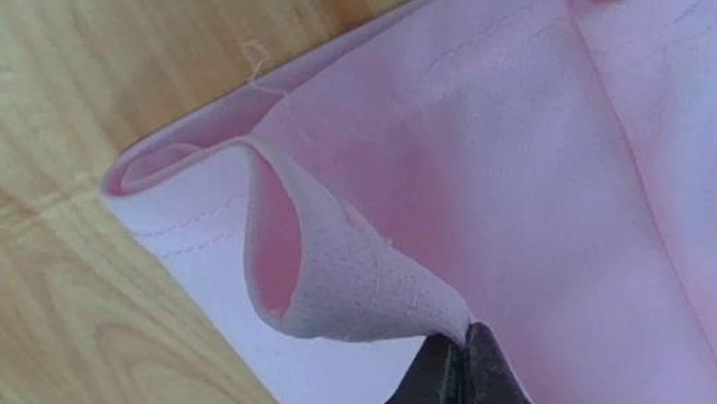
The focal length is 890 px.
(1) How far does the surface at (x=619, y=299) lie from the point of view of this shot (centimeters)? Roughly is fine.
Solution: 23 centimeters
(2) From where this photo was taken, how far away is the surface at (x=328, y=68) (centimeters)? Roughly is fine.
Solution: 19 centimeters
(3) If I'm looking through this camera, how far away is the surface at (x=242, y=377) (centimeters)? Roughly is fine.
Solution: 22 centimeters
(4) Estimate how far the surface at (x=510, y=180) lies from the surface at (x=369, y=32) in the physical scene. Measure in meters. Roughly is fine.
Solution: 0.05 meters
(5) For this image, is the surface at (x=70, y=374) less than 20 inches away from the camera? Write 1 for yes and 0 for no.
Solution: 1
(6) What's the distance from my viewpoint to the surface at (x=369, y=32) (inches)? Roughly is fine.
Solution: 7 inches
